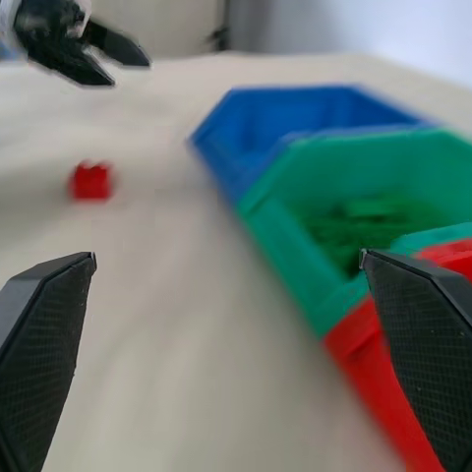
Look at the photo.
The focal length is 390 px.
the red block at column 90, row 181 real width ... 36 mm
